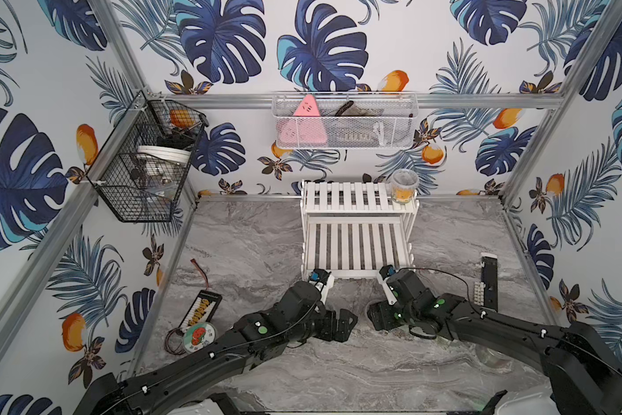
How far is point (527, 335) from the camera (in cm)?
50.0
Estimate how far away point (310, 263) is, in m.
0.91
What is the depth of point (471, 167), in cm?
118.0
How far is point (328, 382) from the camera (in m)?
0.84
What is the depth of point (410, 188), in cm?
79.1
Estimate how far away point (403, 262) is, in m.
0.91
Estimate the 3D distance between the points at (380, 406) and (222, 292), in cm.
54.3
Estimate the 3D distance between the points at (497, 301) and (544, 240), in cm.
28.8
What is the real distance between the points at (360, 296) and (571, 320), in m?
0.60
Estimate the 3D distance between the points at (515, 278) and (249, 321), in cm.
84.4
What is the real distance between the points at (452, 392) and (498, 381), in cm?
12.5
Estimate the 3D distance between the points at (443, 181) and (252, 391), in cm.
94.4
